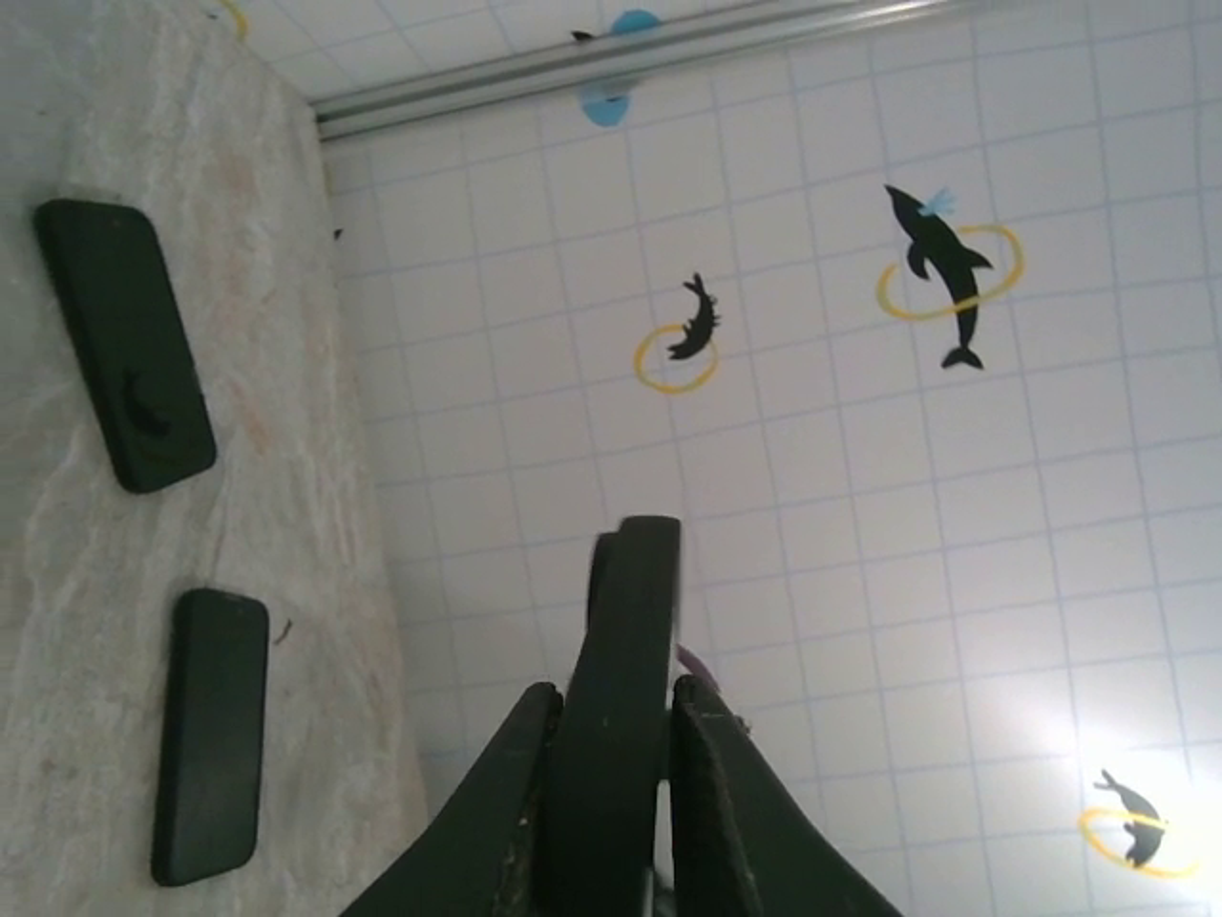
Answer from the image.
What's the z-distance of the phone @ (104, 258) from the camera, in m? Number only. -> 0.379
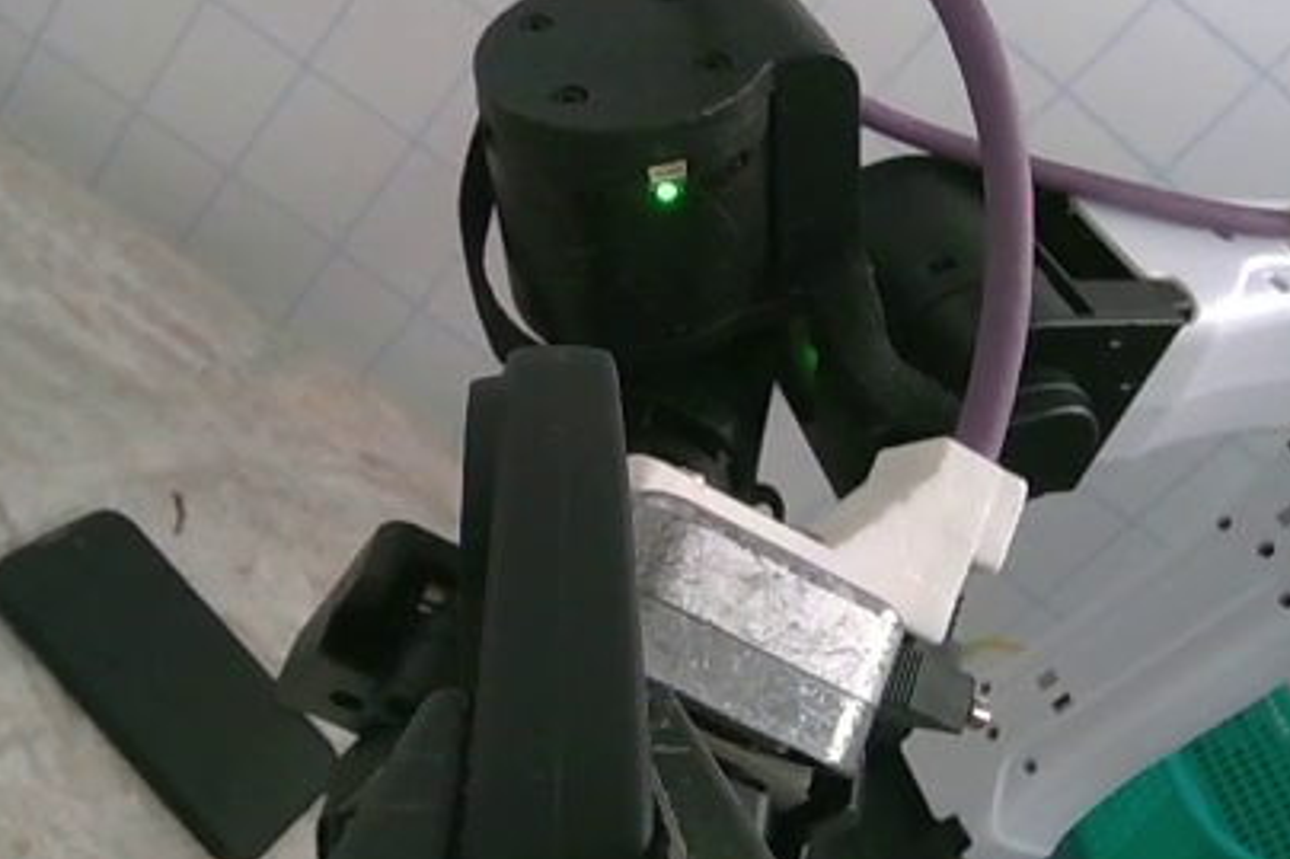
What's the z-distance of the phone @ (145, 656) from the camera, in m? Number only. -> 0.484
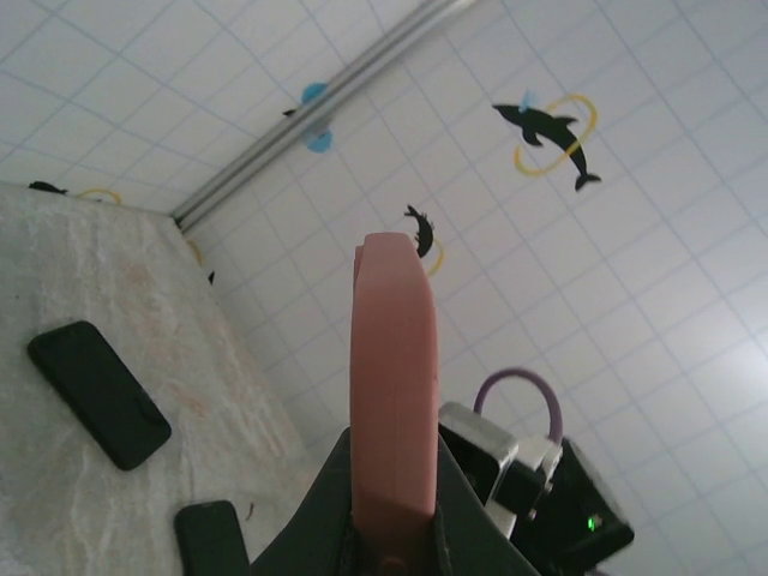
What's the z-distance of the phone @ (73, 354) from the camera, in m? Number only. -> 0.440
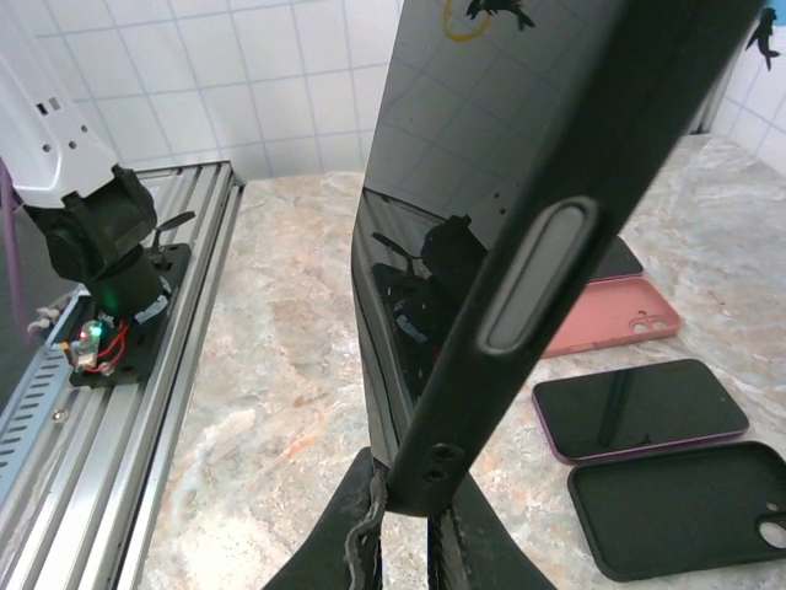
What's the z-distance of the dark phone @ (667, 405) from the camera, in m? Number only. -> 0.365
